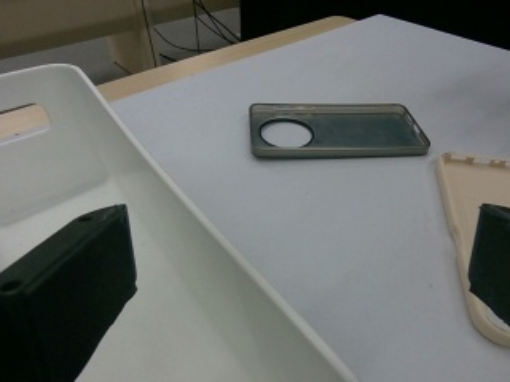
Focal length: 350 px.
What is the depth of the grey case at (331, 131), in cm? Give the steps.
Actual span ≈ 17.1 cm
Edges: (251, 131), (423, 131)
Span in the image = 423 - 251 = 172 px
Distance from the camera = focal length * actual span / span in the image = 350 * 17.1 / 172 = 34.8 cm
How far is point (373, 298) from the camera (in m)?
0.212
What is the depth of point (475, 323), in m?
0.201
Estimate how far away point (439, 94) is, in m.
0.412
